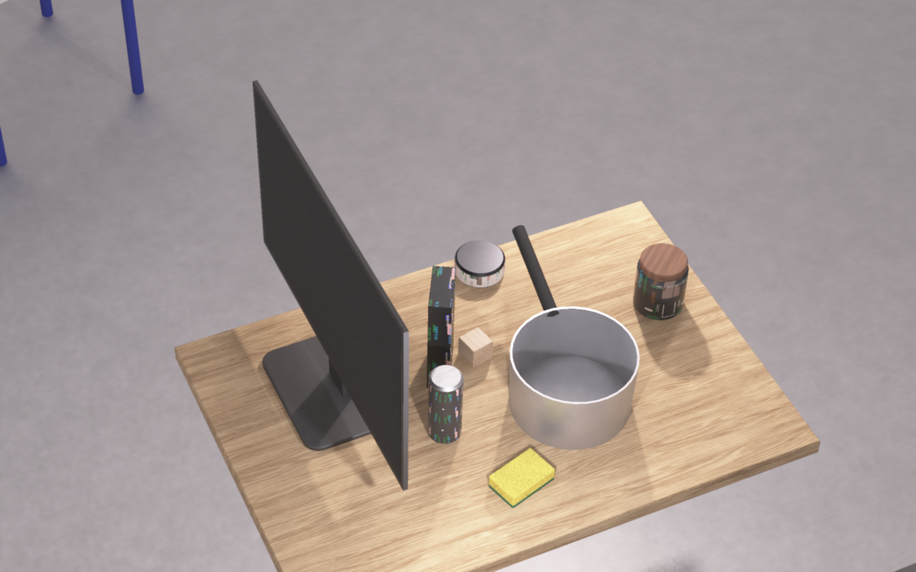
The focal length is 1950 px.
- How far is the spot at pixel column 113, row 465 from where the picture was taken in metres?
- 3.84 m
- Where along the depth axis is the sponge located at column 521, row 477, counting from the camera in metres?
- 2.95 m
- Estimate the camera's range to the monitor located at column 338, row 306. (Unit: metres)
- 2.89 m
